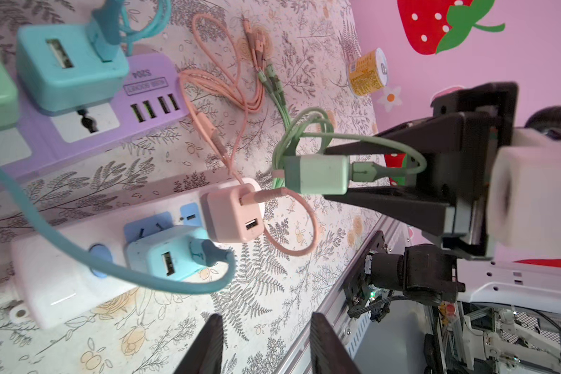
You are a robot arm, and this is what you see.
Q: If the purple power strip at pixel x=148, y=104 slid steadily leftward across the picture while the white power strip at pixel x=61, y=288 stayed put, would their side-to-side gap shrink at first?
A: yes
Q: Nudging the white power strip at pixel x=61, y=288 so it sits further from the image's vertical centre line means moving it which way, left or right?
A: left
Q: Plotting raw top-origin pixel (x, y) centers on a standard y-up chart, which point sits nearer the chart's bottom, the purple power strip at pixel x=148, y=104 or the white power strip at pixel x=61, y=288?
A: the purple power strip
